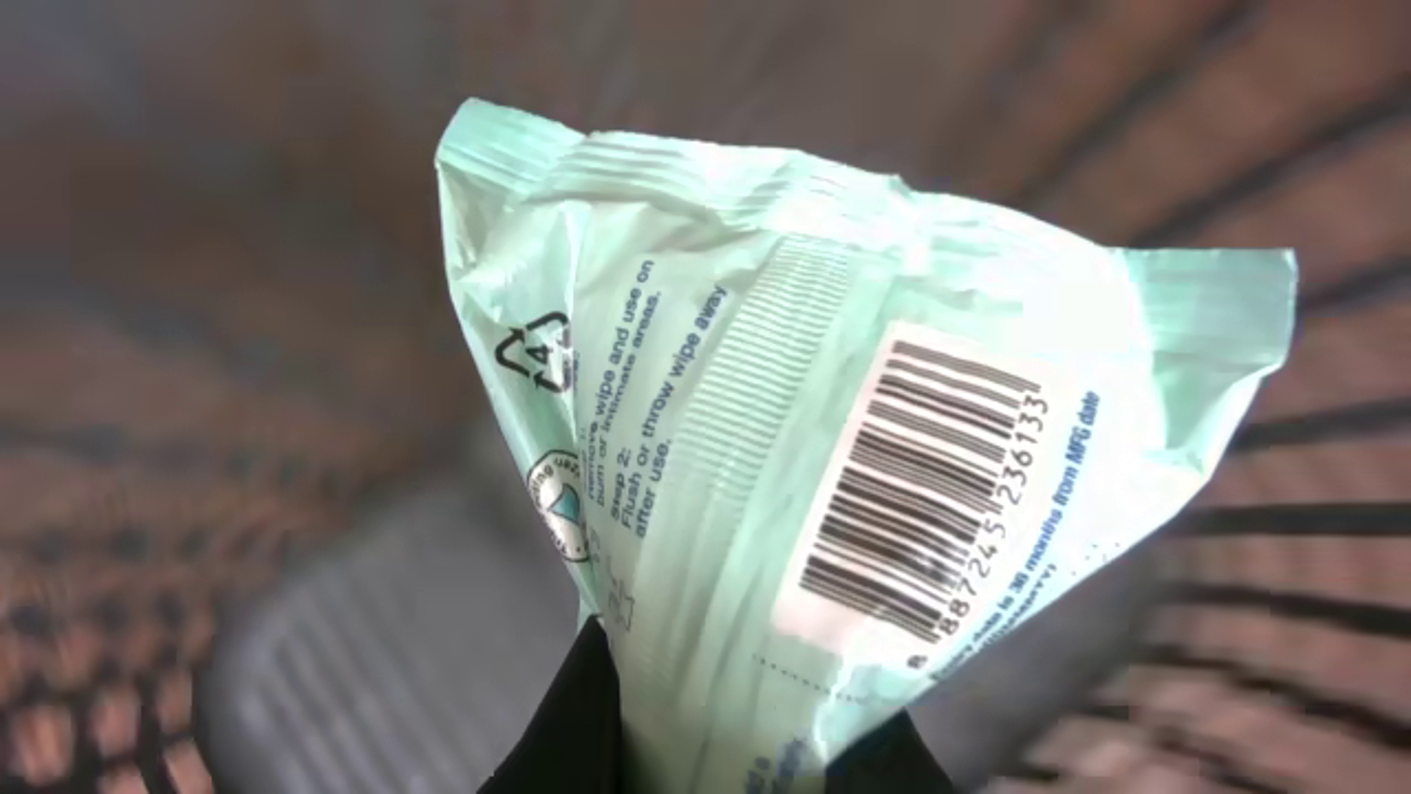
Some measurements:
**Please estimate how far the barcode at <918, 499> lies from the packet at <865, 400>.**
11 mm.

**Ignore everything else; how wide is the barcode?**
15 mm.

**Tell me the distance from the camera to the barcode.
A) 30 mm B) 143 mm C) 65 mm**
C

